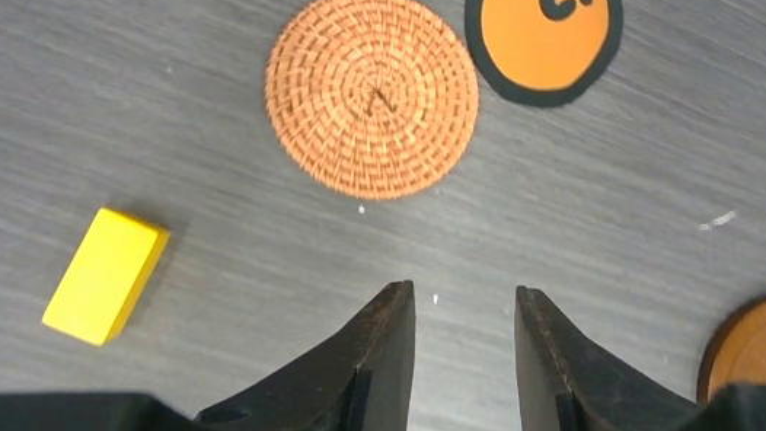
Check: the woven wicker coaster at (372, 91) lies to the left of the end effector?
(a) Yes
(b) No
a
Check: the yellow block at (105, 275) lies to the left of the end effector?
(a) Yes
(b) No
a
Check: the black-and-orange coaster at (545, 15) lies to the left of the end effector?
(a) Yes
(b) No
b
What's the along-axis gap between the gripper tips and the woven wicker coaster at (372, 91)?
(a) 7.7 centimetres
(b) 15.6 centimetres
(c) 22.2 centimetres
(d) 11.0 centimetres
b
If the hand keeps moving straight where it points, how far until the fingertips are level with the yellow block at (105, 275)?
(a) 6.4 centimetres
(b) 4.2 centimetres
a
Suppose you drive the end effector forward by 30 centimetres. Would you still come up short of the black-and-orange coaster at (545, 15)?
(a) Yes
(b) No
b
